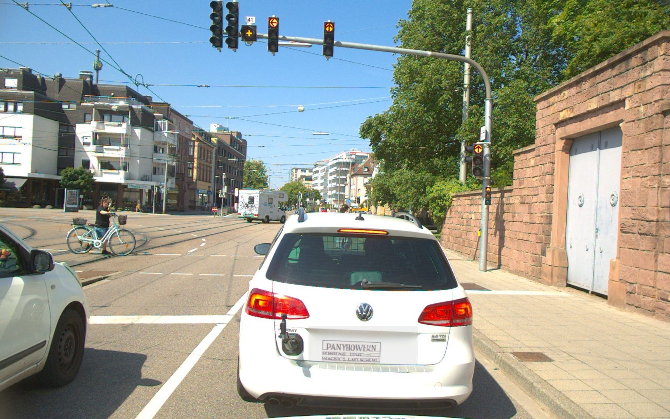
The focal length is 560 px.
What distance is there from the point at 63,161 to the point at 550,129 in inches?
2736

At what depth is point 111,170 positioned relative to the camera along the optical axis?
67.9 metres

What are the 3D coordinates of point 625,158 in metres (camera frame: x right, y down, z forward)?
(4.57, -0.73, 9.04)

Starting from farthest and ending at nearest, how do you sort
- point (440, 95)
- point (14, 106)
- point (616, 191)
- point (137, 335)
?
point (14, 106), point (440, 95), point (616, 191), point (137, 335)

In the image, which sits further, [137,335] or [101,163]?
[101,163]

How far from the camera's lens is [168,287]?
402 inches

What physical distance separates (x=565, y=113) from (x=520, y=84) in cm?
1316

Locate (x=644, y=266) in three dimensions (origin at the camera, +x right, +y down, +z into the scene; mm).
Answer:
(4485, 851, 8324)

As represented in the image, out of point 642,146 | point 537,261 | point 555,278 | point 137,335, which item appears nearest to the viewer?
point 137,335

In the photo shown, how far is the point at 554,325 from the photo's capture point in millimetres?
7204

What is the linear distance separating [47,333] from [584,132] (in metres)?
9.69

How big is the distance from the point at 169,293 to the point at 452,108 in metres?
18.6

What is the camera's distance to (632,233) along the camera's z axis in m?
8.64

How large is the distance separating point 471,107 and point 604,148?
16356mm

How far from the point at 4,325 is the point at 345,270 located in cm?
225

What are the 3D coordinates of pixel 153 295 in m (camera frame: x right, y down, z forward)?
(-3.06, 1.39, 9.20)

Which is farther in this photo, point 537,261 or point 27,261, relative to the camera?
point 537,261

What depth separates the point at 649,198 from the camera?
8.21 meters

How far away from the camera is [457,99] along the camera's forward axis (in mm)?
26554

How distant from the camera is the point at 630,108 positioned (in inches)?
350

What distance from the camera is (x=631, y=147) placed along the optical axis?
28.8 feet

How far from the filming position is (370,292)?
3.61m

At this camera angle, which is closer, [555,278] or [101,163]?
[555,278]
